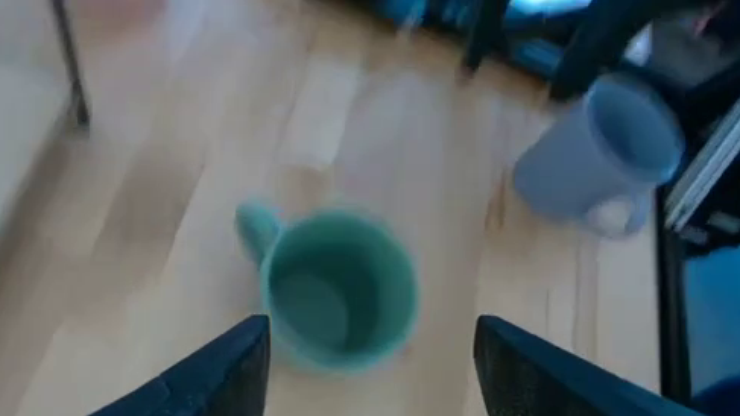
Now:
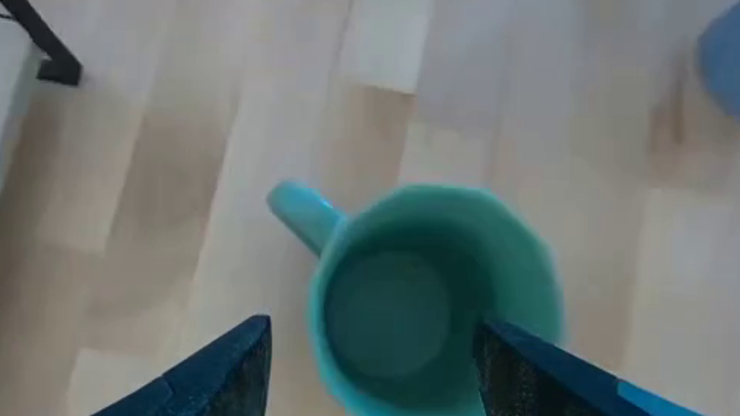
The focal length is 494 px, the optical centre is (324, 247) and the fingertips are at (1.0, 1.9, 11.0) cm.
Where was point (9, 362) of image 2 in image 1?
out of view
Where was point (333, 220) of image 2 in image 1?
[276, 230]
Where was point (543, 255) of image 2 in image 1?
[413, 280]
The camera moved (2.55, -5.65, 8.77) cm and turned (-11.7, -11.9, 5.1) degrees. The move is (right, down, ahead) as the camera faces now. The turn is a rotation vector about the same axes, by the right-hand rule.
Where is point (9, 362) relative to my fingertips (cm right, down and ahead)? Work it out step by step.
Same point in image 1: out of view, so can't triangulate
Depth ≈ 23.9 cm
Right of the camera ≈ -15.4 cm
Down from the camera ≈ 5.6 cm
Offset = (right, down, depth) - fingertips = (-15.4, 5.6, 23.9) - (1.0, 1.9, 11.0) = (-16.4, 3.7, 12.9) cm
Between the fingers? no
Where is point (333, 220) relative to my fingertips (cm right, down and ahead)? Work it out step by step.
Same point in image 1: (276, 230)
Lens distortion: small
Corrected for the turn = (276, 230) rotated by (11.7, 11.9, -5.1) degrees = (373, 126)
Shift in y = 126 - 220 = -94 px
Pixels from centre = 126 - 247 = -121 px
Depth = (focal length · move down - pixels from centre · move ahead) / shift = (494 · (-5.65) - (-121) · 8.77) / (-94) = (-2791.1 - (-1061.17)) / (-94) = -1729.93 / (-94) = 18.4 cm
Right of the camera = (x - centre x) · depth / focal length = (333 - 324) · 18.4 / 494 = 0.3 cm
Down from the camera = (y - centre y) · depth / focal length = (220 - 247) · 18.4 / 494 = -1.0 cm
Offset = (right, down, depth) - fingertips = (0.3, -1.0, 18.4) - (1.0, 1.9, 11.0) = (-0.7, -2.9, 7.4) cm
Between the fingers? no
